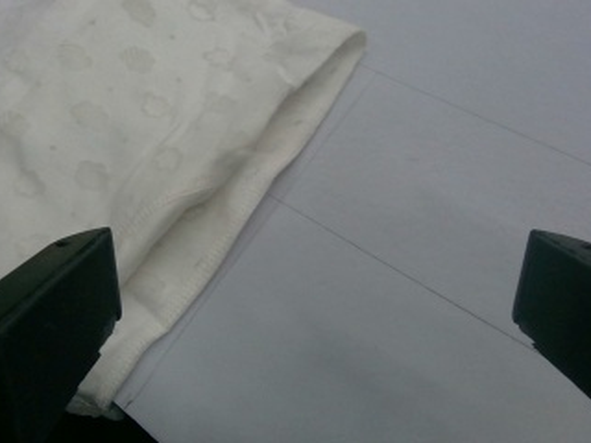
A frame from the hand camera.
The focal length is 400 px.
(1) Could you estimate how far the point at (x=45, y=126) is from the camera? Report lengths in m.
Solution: ~0.201 meters
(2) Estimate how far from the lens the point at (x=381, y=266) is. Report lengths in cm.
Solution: ~17.4 centimeters
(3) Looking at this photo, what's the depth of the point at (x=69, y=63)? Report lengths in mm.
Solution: ~212 millimeters
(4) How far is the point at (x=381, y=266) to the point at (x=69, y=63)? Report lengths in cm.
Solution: ~19.5 centimeters
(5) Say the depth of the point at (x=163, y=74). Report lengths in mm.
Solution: ~215 millimeters
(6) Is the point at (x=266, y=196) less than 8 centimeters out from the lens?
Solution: no
